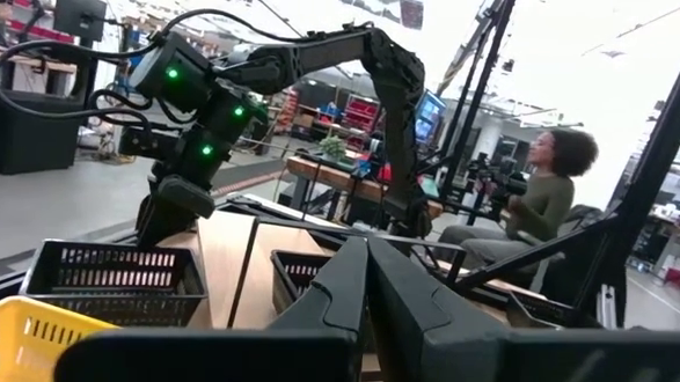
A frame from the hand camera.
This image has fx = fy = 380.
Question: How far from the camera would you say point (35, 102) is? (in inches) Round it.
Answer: About 104 inches.

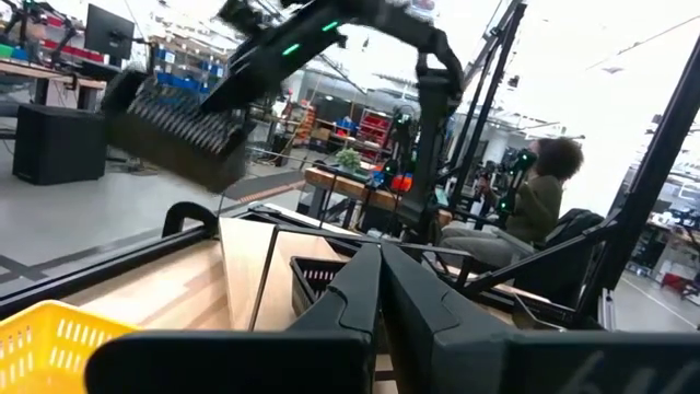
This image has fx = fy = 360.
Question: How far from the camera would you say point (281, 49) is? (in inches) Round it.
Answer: About 17 inches.

